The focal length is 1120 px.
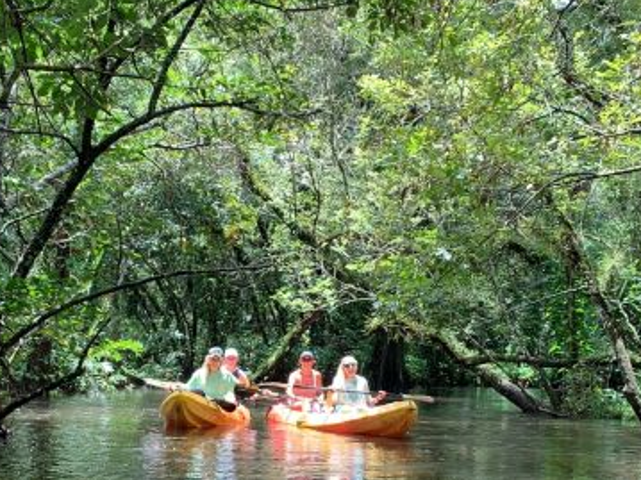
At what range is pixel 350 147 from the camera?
2428cm

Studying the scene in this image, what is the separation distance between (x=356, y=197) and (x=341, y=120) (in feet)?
6.24

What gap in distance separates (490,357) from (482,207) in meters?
11.1

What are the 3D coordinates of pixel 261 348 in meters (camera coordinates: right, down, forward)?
(-1.91, 3.55, 36.26)

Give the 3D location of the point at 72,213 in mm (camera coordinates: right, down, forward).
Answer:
(-3078, -318, 14051)

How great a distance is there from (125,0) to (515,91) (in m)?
5.40

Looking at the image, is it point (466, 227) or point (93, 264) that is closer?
point (93, 264)

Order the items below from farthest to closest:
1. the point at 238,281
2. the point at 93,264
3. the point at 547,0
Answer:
the point at 238,281, the point at 93,264, the point at 547,0

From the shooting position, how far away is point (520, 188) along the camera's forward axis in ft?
52.0

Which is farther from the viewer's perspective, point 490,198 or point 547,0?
point 490,198

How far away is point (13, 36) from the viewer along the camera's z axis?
7247 millimetres

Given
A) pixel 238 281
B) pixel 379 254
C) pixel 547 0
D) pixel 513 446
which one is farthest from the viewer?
pixel 238 281

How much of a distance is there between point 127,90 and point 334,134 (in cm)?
666

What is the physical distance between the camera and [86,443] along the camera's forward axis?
626 inches

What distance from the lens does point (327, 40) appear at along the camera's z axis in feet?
78.0

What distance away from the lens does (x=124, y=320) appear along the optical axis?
123ft

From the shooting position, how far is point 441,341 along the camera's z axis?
2440cm

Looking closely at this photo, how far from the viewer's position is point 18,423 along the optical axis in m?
18.5

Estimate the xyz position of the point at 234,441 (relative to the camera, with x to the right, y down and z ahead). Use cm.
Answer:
(-133, 313, 1717)

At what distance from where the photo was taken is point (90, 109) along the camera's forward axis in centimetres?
691

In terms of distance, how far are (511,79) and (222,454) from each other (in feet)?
21.1

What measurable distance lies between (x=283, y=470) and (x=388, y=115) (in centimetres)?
809

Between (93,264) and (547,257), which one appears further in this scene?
(547,257)
